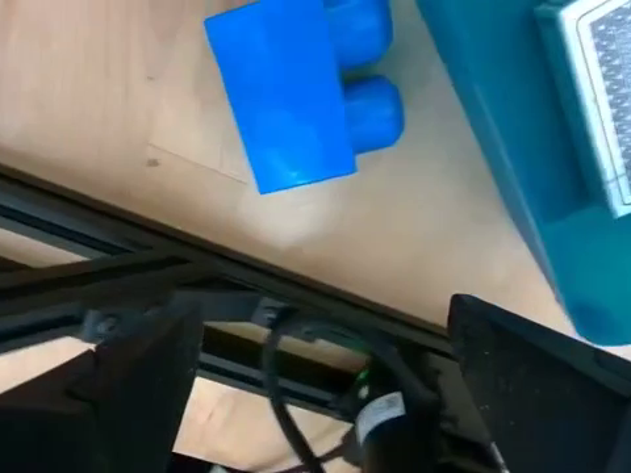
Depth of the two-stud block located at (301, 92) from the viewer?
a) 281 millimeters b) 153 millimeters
b
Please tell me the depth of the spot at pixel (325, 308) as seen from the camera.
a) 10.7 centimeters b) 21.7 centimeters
b
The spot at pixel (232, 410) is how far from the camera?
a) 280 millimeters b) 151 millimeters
a
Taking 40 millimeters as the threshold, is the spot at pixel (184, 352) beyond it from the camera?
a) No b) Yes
b
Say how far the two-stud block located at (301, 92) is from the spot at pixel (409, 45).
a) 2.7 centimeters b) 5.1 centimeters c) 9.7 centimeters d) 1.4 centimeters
b
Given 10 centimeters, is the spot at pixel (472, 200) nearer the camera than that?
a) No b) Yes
a
